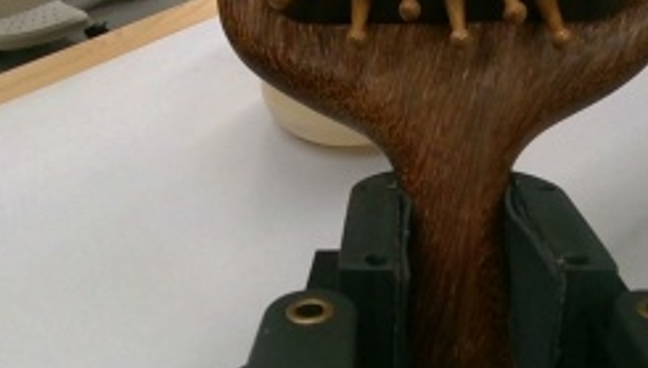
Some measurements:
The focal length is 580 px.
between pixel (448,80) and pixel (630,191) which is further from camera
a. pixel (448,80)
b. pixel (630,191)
b. pixel (630,191)
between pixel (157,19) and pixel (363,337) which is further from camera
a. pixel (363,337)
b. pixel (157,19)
b. pixel (157,19)
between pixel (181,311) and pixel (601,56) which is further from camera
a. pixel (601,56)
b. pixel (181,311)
b. pixel (181,311)
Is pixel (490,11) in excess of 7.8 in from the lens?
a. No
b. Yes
a. No
